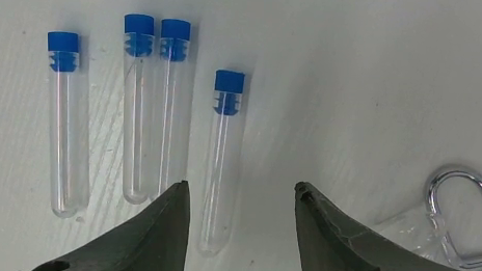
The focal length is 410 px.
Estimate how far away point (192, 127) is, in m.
0.187
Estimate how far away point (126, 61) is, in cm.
18.5
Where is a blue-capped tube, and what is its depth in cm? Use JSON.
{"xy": [222, 174], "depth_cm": 18.8}
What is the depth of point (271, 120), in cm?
18.5
